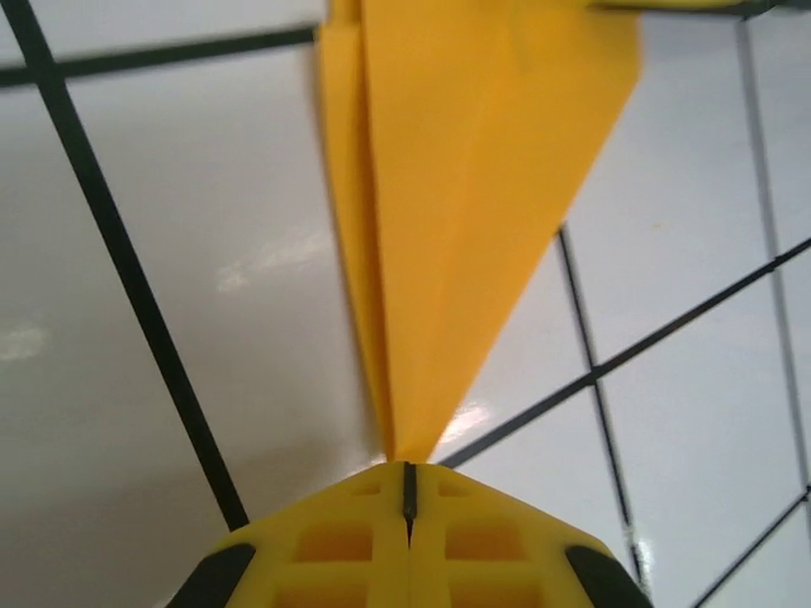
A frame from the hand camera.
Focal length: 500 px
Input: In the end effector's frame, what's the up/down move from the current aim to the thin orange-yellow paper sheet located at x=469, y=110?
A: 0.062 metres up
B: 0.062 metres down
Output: A
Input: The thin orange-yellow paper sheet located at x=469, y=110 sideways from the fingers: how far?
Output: 0.014 metres to the right.
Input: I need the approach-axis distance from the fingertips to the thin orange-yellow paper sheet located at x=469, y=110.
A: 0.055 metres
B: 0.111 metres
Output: A
